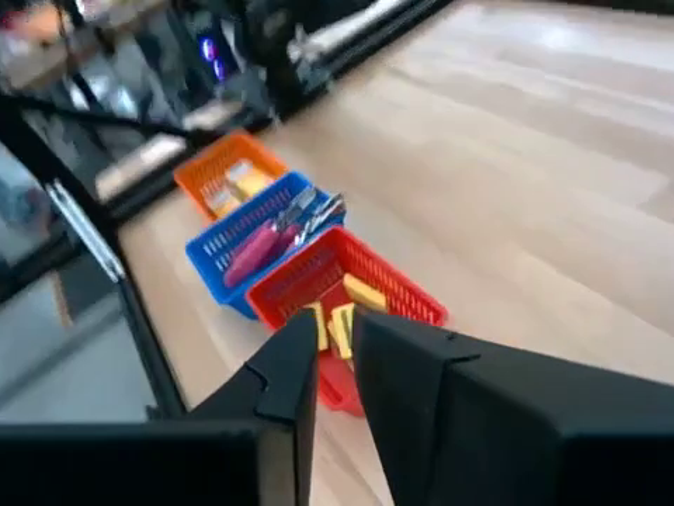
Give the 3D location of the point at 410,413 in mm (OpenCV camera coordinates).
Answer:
(11, 25, 72)

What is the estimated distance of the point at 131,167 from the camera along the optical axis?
0.766m

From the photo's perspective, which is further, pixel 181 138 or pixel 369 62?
pixel 369 62

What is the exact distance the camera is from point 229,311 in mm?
486

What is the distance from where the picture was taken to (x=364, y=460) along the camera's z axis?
1.133 feet

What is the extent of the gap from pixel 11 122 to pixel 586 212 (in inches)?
25.08

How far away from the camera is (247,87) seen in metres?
0.760

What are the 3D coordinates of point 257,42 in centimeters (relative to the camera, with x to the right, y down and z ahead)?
(-11.4, -29.9, 64.0)

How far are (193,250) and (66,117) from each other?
0.259 meters

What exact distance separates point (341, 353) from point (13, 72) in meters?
1.812

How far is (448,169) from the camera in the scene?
528 millimetres

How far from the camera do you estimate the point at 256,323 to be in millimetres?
465

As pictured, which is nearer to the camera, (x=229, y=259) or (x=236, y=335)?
(x=236, y=335)

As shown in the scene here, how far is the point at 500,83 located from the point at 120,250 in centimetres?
55.8

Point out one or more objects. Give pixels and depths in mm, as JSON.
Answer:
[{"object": "scissors", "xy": [277, 239], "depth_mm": 467}, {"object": "red tray", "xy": [399, 298], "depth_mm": 382}]

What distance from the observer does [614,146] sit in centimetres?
47.8

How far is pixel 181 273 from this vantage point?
551 mm

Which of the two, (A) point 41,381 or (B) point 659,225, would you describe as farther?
(A) point 41,381
